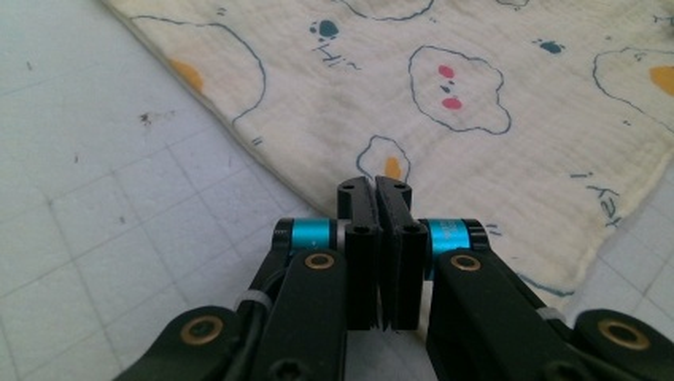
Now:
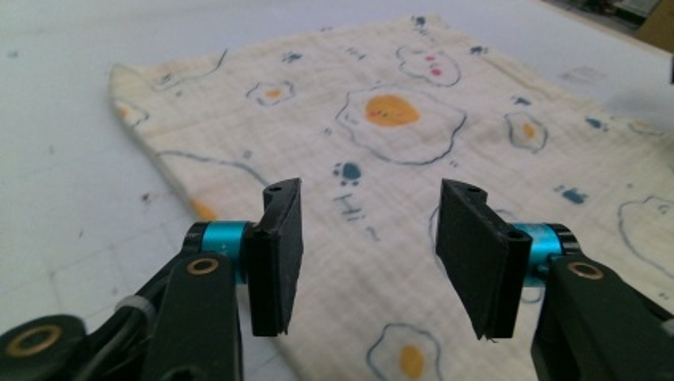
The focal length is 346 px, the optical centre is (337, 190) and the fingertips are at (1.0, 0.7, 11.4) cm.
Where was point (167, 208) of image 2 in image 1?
[171, 128]
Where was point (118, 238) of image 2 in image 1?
[119, 163]
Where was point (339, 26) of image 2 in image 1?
out of view
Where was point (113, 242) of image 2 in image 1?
[114, 167]
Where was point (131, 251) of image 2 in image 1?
[135, 176]
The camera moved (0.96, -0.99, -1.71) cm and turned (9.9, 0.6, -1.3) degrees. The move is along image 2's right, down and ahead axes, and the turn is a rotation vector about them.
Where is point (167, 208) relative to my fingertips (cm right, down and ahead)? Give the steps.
Match in image 1: (171, 128)
Lens distortion: small
Corrected for the turn = (171, 128) rotated by (-9.9, -0.6, 1.3) degrees = (170, 185)
Parallax in y = 185 − 208 = -23 px
Pixels from centre = 185 − 190 = -5 px
Depth = (focal length × move down − pixels from centre × move ahead) ÷ parallax = (346 × (-0.99) − (-5) × (-1.71)) ÷ (-23) = (-342.54 − 8.55) ÷ (-23) = -351.09 ÷ (-23) = 15.3 cm
Right of the camera = (x − centre x) × depth ÷ focal length = (167 − 337) × 15.3 ÷ 346 = -7.5 cm
Down from the camera = (y − centre y) × depth ÷ focal length = (208 − 190) × 15.3 ÷ 346 = 0.8 cm
From the fingertips = (right, down, depth) − fingertips = (-7.5, 0.8, 15.3) − (1.0, 0.7, 11.4) = (-8.5, 0.1, 3.9) cm
Between the fingers? no
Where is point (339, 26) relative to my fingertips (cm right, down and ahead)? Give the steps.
Match in image 1: out of view, so can't triangulate
Estimated depth ≈ 30.3 cm
Right of the camera = (x − centre x) × depth ÷ focal length = (339 − 337) × 30.3 ÷ 346 = 0.2 cm
Down from the camera = (y − centre y) × depth ÷ focal length = (26 − 190) × 30.3 ÷ 346 = -14.4 cm
From the fingertips = (right, down, depth) − fingertips = (0.2, -14.4, 30.3) − (1.0, 0.7, 11.4) = (-0.8, -15.1, 18.9) cm
Between the fingers? no
